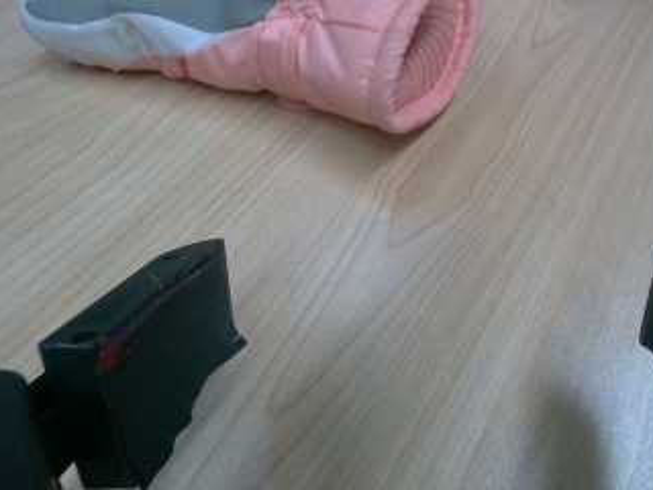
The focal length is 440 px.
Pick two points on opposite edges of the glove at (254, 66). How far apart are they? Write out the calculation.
Actual size ≈ 15.9 cm
Endpoints: (101, 66), (466, 66)
Apparent size = 466 - 101 = 365 px
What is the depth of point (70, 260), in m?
0.137
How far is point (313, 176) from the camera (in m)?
0.156
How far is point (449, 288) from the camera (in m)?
0.127
